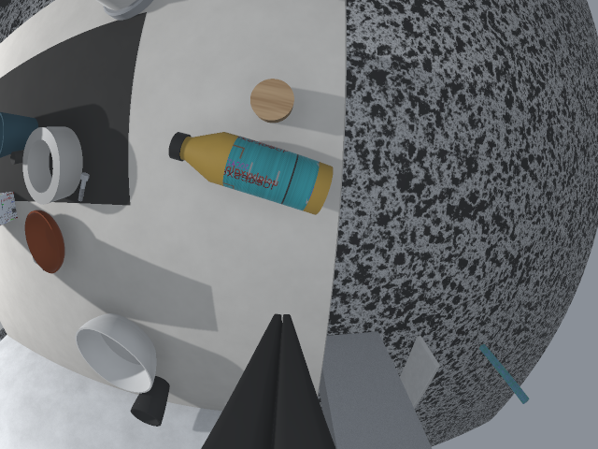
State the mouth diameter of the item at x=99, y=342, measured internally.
15.5 centimeters

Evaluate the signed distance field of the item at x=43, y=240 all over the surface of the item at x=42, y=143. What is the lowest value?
2.5 centimeters

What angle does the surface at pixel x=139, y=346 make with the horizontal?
79°

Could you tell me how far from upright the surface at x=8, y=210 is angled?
0°

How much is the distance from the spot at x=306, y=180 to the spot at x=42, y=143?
39.4 centimeters

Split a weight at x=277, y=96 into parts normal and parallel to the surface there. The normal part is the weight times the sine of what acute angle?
90°

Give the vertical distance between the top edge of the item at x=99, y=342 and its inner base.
6.0 centimeters

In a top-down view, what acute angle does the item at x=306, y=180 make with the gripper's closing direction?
18°

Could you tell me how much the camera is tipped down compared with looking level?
72°

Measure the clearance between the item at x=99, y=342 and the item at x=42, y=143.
19.6 centimeters

